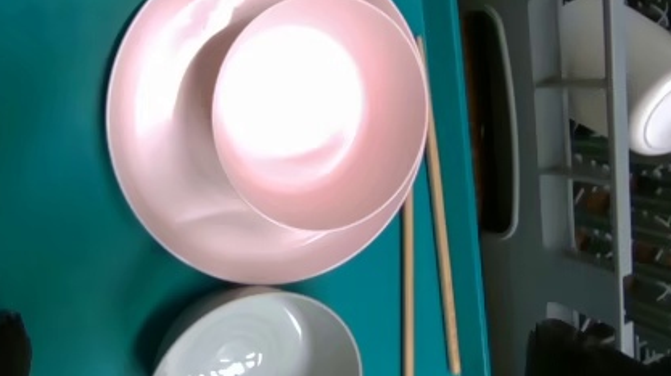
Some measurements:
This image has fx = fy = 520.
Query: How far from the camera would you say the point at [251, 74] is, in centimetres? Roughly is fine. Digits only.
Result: 28
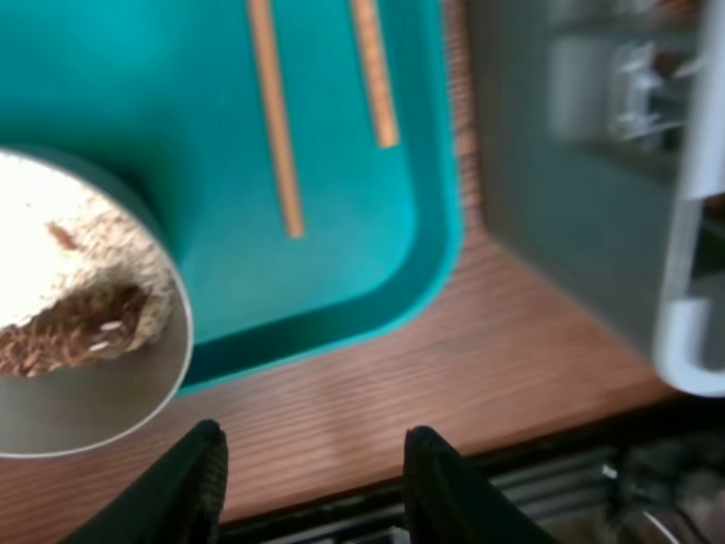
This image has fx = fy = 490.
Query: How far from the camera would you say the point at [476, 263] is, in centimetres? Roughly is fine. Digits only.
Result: 23
